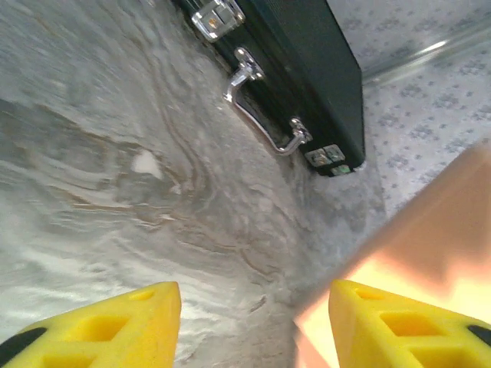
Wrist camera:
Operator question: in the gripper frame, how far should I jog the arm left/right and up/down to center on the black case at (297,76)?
Right 4.1 centimeters and up 4.2 centimeters.
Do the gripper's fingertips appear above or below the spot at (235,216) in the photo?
Below.
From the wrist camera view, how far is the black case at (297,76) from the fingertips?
23.9 centimeters.
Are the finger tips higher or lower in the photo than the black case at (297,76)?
Lower.
